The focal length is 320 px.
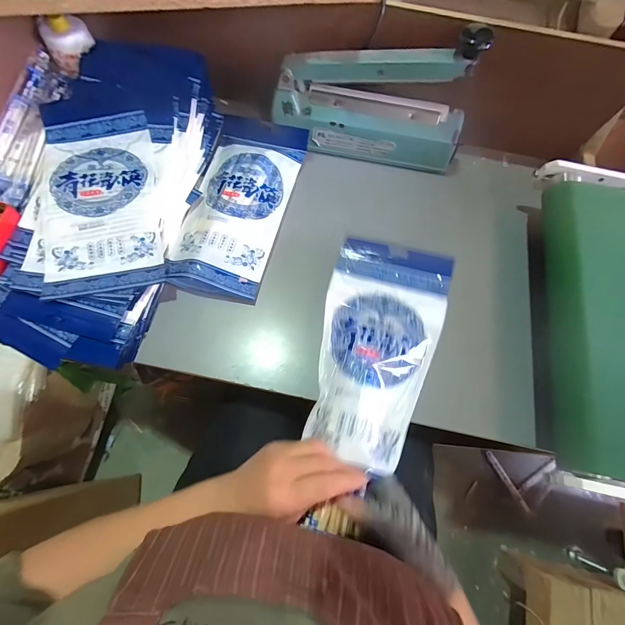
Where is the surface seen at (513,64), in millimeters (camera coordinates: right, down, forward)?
(317, -390, 498)

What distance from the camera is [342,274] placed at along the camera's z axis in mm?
423

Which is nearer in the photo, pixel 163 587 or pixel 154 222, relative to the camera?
pixel 163 587

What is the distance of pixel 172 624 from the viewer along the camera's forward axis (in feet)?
0.587

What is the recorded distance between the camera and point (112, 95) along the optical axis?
48.6cm

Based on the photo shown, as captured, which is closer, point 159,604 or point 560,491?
point 159,604

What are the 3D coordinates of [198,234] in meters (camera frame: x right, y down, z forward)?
(-0.162, -0.111, 0.450)

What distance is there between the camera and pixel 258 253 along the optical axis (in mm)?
463

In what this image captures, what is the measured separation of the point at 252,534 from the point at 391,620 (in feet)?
0.346

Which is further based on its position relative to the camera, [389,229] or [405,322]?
[389,229]

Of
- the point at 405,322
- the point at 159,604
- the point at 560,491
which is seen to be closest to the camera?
the point at 159,604

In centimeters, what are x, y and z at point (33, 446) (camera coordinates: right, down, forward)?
(-59.5, 28.6, 67.4)

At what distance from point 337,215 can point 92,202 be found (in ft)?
1.255

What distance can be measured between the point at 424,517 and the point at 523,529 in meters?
0.643

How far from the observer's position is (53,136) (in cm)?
48.2

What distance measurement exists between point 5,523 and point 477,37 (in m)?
0.926

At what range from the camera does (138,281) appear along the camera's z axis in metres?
0.420

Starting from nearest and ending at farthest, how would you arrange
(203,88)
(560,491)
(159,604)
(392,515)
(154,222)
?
(159,604), (392,515), (154,222), (203,88), (560,491)

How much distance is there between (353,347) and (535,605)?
800mm

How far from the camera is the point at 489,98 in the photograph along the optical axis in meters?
0.543

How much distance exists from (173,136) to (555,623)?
1170mm

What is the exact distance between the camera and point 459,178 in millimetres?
554

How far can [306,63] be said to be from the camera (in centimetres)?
45.2
